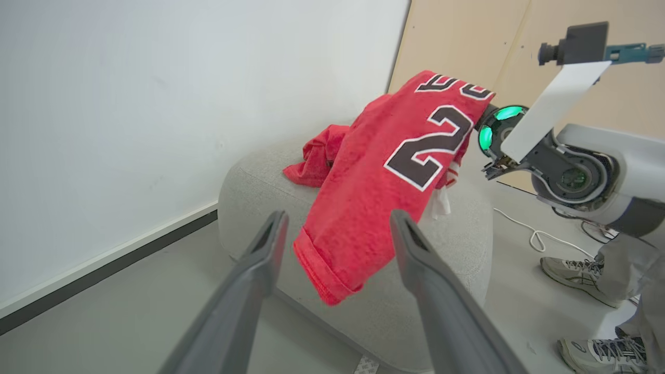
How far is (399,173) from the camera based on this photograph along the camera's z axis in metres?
0.235

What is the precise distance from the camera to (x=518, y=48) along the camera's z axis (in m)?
1.171

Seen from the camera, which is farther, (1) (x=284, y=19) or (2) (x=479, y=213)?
(1) (x=284, y=19)

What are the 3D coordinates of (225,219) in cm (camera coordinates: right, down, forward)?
(-23.9, 4.7, 56.2)

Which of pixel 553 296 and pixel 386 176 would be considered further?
pixel 553 296

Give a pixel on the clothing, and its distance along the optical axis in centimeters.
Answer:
(363,182), 25.0 centimeters

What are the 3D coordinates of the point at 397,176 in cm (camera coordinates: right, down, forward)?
(6.0, -2.1, 23.6)

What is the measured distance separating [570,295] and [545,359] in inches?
13.37

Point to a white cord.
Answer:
(532, 240)

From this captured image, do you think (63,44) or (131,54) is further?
(131,54)

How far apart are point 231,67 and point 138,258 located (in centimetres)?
57.0

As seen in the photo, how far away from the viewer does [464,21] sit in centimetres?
124.2

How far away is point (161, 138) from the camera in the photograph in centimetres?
59.2

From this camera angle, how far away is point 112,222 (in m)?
0.569

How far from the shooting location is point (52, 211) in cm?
46.0

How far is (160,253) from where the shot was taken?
699 millimetres

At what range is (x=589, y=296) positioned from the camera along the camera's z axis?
82.5cm

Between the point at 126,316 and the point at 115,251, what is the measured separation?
0.159 meters

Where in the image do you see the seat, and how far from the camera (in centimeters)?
[244, 191], 51.0 centimeters

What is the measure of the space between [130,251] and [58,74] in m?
0.418
